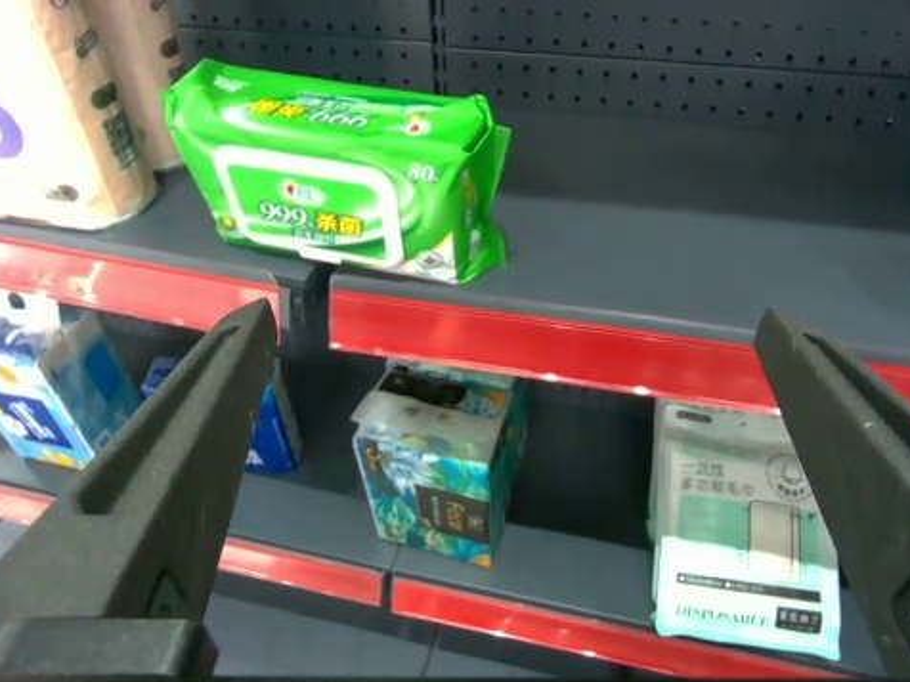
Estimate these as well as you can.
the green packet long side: 19 cm
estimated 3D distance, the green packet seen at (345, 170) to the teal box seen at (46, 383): 56 cm
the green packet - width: 11 cm
